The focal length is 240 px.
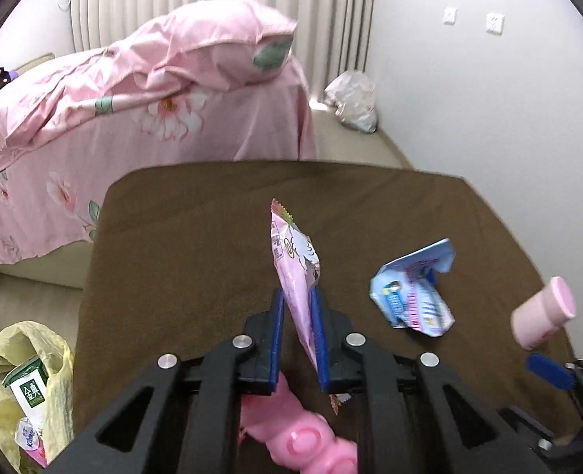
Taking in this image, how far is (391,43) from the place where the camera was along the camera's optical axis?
44.33 inches

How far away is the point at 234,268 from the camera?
169mm

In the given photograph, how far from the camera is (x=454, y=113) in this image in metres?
0.774

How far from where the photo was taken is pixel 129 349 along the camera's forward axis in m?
0.113

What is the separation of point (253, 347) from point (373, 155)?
147.4 centimetres

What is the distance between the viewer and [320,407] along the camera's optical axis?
0.363ft

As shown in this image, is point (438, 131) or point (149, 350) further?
point (438, 131)

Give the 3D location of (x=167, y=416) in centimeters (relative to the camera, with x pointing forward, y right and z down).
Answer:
(4.4, -3.3, 4.7)

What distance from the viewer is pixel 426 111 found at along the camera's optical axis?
970 millimetres

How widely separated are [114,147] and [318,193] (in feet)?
1.039

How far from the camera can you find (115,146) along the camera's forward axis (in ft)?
0.906

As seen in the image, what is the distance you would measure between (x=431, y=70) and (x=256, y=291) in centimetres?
131.9

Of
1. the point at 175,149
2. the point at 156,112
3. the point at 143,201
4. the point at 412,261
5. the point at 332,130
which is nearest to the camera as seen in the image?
the point at 412,261

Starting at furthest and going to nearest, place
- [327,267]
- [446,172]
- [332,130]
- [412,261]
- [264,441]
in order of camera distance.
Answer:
1. [332,130]
2. [446,172]
3. [327,267]
4. [412,261]
5. [264,441]

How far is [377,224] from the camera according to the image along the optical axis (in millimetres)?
224

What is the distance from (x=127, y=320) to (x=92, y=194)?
35.1 centimetres

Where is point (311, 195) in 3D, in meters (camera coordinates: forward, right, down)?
(0.239, 0.020, -0.042)

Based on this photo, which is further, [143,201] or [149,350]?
[143,201]

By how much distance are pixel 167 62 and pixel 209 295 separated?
293 mm

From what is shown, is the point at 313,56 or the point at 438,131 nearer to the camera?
the point at 438,131

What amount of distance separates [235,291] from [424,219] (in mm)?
215

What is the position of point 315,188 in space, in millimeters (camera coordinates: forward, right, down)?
(248, 25, -51)

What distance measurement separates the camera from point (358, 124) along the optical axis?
1.485 m
